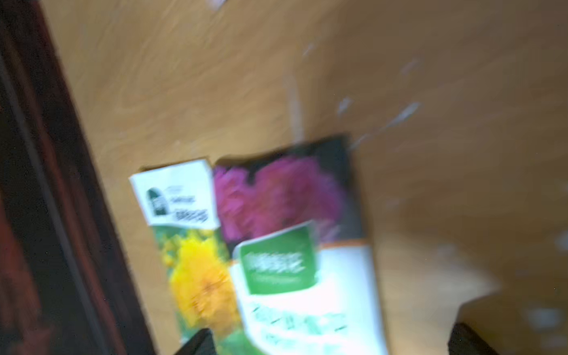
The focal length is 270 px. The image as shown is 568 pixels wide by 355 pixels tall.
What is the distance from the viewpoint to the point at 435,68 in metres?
0.08

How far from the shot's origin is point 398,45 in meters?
0.08

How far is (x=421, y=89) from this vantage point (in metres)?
0.08

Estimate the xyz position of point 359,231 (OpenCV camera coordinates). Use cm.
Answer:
(3.2, 2.1, 10.8)

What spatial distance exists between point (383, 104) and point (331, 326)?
0.10m

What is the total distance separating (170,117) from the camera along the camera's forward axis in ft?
0.67

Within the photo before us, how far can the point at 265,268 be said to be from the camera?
156 millimetres

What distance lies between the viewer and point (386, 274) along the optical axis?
102mm

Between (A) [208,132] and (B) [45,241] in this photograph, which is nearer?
(A) [208,132]

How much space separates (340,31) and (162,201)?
0.20 meters

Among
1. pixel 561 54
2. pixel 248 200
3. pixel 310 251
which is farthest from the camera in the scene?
pixel 248 200

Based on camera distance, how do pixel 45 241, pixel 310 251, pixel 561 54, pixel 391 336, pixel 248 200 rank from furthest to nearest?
pixel 45 241 → pixel 248 200 → pixel 310 251 → pixel 391 336 → pixel 561 54

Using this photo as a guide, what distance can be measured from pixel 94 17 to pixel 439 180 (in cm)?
30.7

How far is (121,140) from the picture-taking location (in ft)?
0.94

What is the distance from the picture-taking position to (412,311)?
9.7cm

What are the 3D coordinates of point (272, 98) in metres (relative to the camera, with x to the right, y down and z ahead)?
(-0.004, -0.034, 0.130)

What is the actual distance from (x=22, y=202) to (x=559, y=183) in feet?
1.63

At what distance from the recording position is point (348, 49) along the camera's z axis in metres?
0.10

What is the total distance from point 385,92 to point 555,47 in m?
0.04

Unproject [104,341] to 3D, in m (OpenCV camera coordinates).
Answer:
(-0.241, 0.211, 0.410)

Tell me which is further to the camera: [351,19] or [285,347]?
[285,347]

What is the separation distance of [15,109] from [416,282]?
485mm

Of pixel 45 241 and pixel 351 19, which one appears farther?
pixel 45 241
